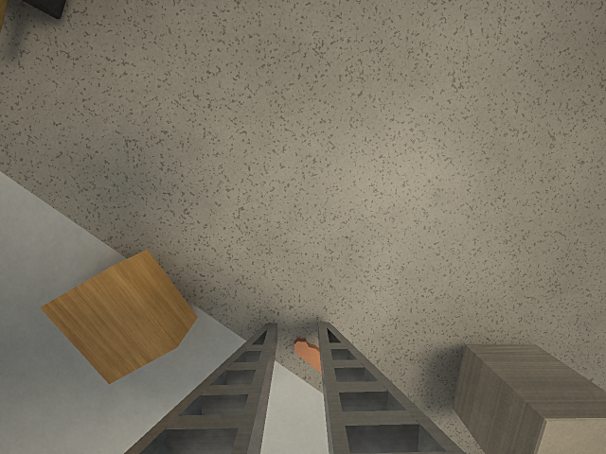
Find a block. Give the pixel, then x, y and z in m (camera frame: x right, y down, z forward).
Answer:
[123, 316], at (-0.063, 0.031, 0.081)

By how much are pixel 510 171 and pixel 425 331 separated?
80mm

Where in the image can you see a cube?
[528, 402]

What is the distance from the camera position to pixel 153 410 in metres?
0.11

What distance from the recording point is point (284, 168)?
0.09 m

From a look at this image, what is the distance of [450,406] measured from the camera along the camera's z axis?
120 millimetres

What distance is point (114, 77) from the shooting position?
83 millimetres

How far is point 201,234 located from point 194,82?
57mm

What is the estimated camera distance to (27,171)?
0.289 feet

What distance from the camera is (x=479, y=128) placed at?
0.09m

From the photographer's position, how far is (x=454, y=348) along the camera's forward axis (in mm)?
113

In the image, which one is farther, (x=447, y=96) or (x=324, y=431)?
(x=324, y=431)

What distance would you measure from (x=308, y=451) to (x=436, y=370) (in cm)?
7.9

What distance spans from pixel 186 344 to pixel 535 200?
168 mm

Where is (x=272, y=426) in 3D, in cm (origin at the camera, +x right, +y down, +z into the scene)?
(-1.6, 10.1, 11.7)

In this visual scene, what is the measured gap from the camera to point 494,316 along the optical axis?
111 millimetres

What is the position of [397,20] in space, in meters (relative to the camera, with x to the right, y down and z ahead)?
(0.034, -0.076, 0.084)
